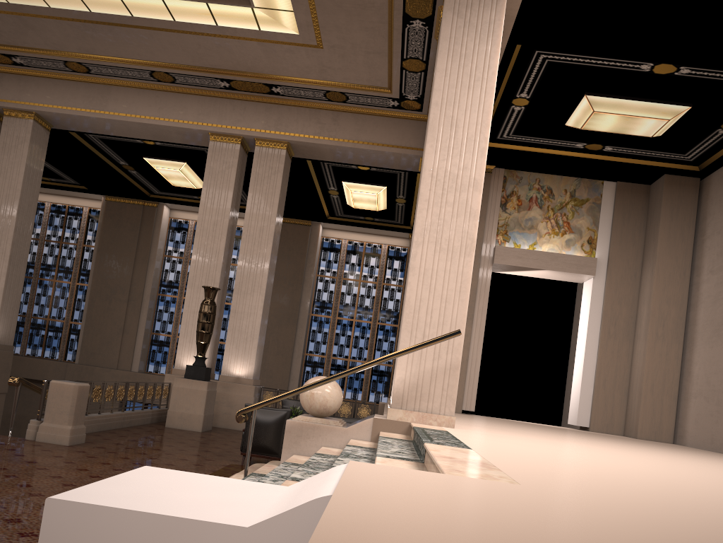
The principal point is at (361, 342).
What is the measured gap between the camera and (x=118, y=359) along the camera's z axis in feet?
66.9

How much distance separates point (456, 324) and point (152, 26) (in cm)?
879

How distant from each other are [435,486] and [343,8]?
387 inches

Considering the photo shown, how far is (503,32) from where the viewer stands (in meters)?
8.56

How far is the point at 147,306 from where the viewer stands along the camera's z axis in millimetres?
20533

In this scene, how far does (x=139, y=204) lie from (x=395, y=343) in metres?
9.70

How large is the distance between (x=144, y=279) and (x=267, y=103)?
917cm

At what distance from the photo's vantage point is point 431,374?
269 inches

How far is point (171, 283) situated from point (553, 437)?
1623 centimetres

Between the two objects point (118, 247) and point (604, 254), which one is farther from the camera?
point (118, 247)

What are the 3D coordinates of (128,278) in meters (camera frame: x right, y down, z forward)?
(-7.68, -2.14, 20.54)

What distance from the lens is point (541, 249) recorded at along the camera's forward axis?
1339cm

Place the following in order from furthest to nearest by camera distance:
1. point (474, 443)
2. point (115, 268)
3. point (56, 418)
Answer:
point (115, 268) > point (56, 418) > point (474, 443)

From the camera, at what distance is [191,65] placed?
12.8 metres

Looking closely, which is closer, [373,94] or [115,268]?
[373,94]

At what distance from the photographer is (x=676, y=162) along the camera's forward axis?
40.7 ft

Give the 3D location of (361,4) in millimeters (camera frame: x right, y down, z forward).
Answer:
(6, -5415, 9968)

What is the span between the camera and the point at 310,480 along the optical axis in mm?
2647

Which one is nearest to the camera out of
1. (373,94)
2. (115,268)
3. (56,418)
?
(56,418)

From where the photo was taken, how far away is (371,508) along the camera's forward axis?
176cm

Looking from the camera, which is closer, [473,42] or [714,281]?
[473,42]

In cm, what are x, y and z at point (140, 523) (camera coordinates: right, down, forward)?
(-71, 58, 199)

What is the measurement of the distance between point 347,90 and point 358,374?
32.9 ft
